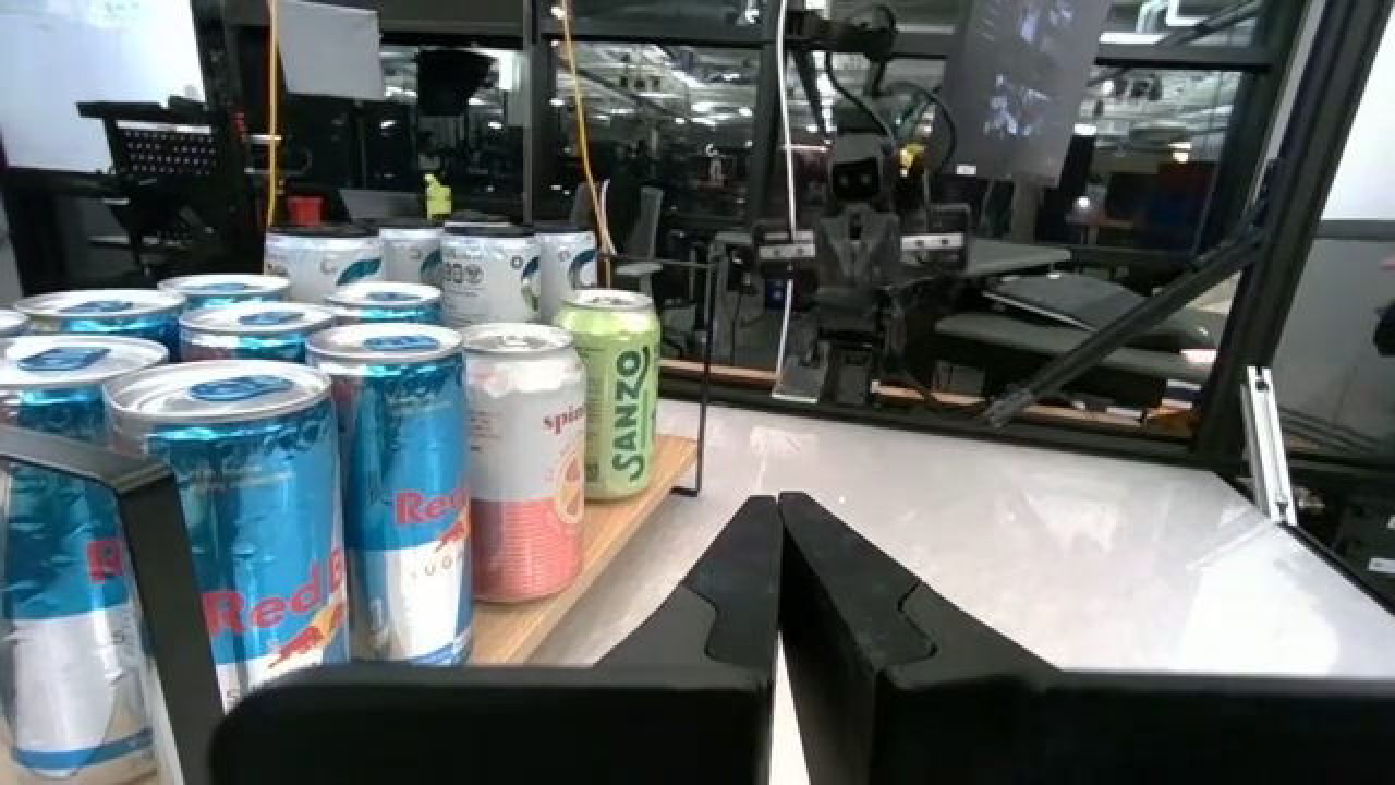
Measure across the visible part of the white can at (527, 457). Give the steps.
True size ~ 12.3 cm
Opposite edges: (522, 326), (534, 598)
Size in the image = sqrt((534 - 522)**2 + (598 - 326)**2) = 272 px
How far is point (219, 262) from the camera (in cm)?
212.7
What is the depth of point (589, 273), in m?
0.480
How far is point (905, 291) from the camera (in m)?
0.712
